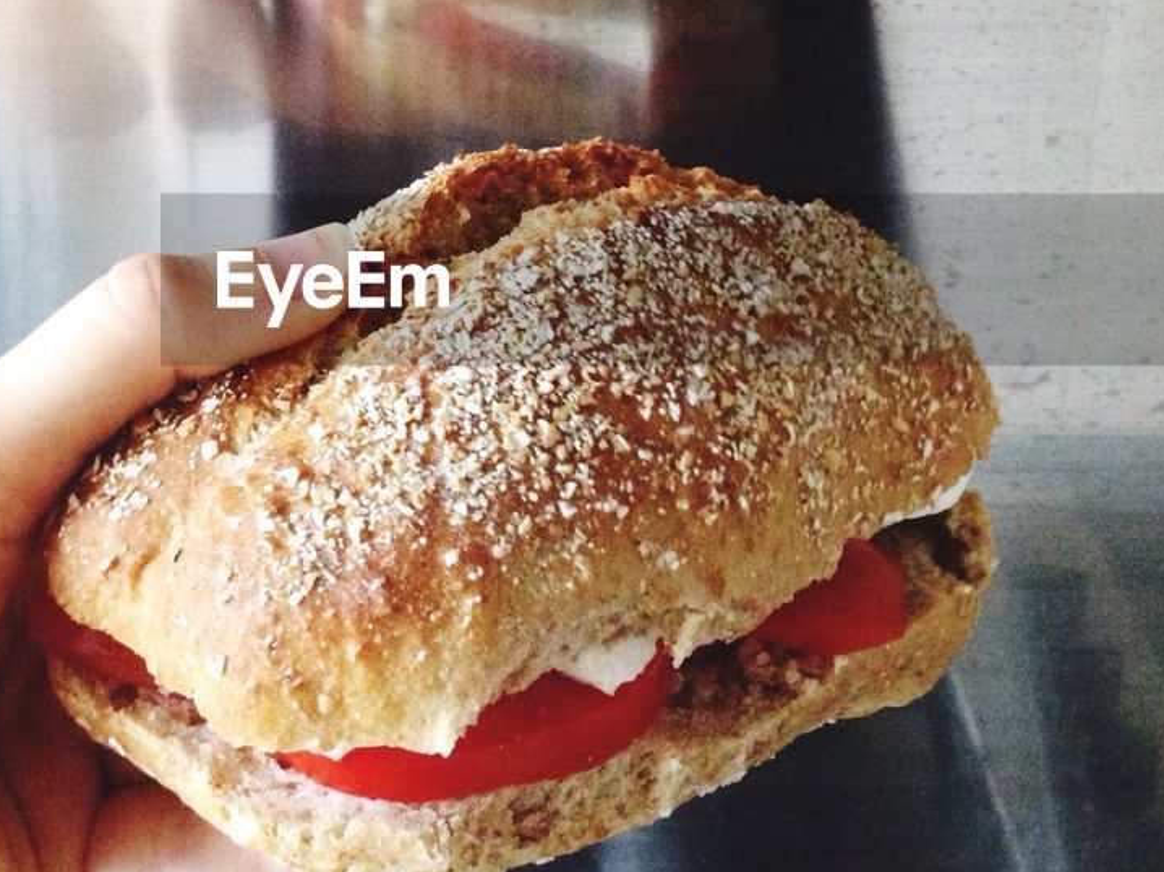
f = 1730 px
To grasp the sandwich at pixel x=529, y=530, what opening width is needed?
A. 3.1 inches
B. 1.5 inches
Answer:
A.
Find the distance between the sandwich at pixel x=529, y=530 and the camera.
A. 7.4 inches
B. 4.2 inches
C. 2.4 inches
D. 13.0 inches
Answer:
A.
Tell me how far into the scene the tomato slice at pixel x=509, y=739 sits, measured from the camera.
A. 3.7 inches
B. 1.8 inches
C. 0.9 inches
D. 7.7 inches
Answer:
D.
